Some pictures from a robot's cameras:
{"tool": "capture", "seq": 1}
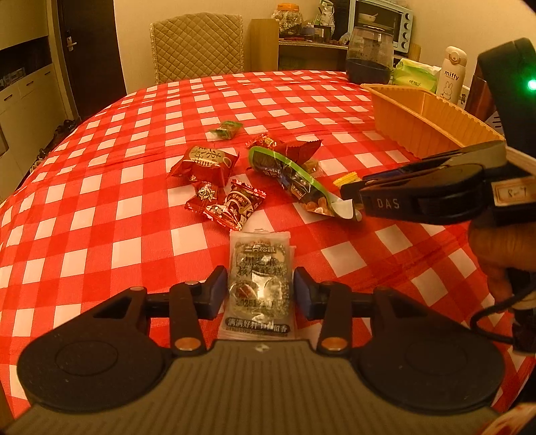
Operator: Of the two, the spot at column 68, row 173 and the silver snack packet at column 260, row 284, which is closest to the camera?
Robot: the silver snack packet at column 260, row 284
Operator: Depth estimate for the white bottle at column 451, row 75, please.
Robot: 41.1 centimetres
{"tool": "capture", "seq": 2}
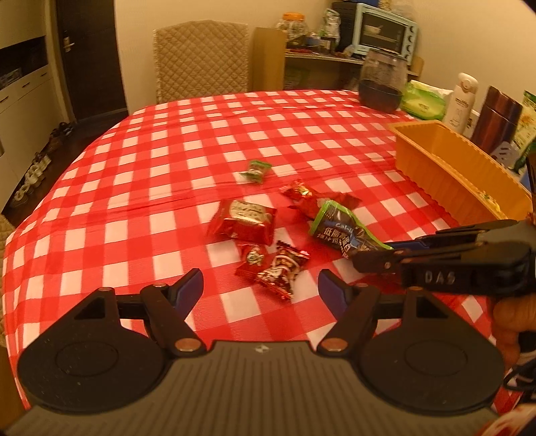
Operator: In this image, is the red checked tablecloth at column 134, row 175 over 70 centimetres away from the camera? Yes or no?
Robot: no
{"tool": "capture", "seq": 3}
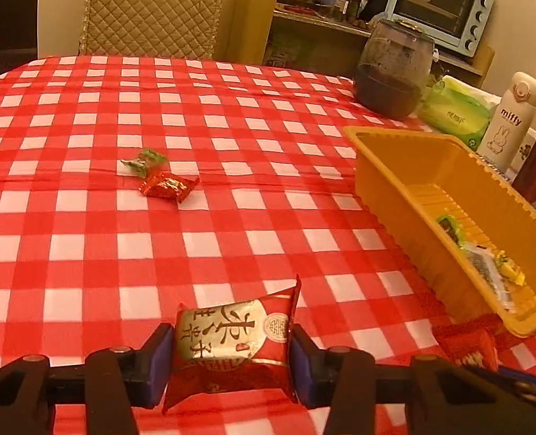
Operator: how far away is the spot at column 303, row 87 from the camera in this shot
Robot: 66.7 centimetres
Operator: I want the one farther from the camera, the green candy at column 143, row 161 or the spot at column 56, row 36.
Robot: the spot at column 56, row 36
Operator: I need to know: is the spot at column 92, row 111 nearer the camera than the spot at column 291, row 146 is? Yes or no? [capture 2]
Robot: no
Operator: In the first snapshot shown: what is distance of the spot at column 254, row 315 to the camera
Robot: 12.7 centimetres
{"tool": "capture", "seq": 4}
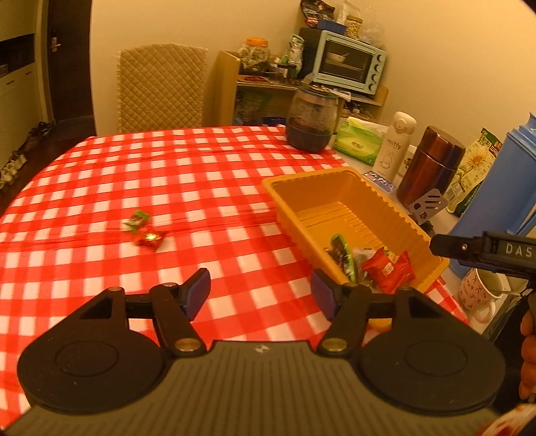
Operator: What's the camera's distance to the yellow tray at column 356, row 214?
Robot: 46.1 centimetres
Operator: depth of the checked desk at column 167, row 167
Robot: 48.1 centimetres
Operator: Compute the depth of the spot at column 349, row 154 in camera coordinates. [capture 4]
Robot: 66.7 centimetres
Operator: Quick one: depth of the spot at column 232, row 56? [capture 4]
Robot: 94.4 centimetres
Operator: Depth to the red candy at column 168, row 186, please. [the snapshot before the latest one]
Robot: 34.3 centimetres
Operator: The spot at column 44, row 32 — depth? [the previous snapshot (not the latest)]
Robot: 116.5 centimetres
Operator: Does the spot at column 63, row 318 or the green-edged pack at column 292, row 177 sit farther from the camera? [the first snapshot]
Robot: the green-edged pack at column 292, row 177
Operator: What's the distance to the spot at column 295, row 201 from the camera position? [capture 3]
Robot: 39.4 centimetres
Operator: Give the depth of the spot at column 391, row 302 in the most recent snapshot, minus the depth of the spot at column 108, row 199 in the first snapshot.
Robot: -14.4 centimetres
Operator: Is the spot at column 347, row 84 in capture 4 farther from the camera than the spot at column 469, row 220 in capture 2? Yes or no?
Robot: yes
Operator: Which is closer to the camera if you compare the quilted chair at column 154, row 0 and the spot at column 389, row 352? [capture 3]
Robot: the spot at column 389, row 352
